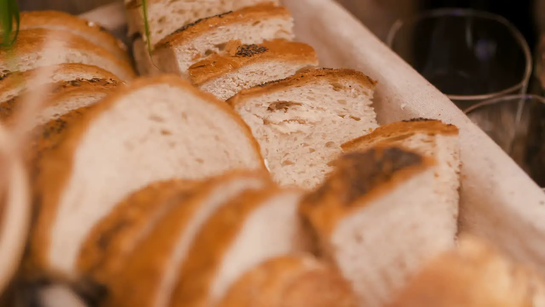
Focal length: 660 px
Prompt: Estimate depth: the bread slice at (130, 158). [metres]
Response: 0.295

